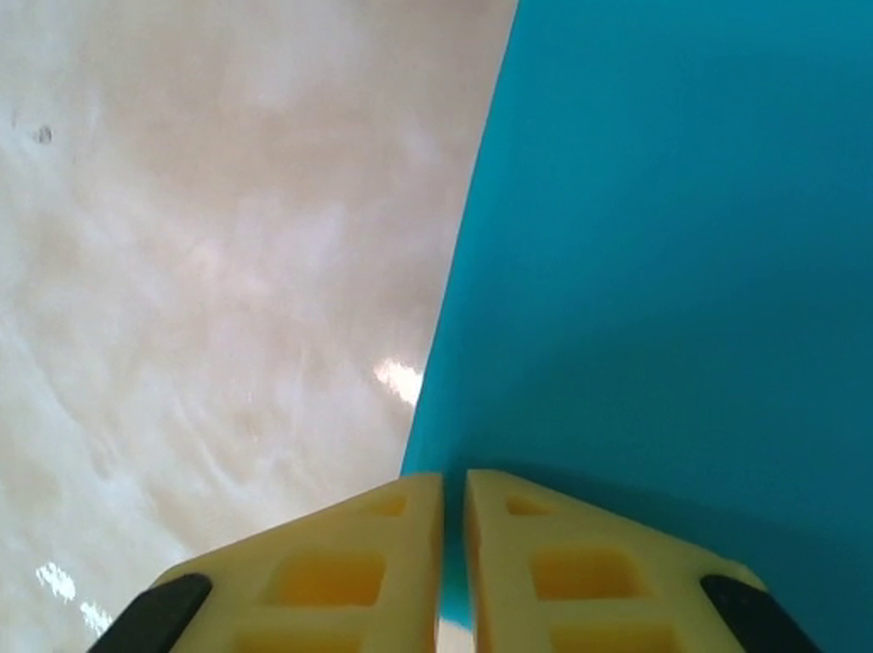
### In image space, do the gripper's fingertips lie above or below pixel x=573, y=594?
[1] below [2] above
2

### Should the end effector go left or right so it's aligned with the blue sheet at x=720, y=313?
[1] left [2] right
2

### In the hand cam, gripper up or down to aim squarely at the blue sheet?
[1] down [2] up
2

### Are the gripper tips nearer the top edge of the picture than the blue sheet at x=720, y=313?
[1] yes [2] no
2

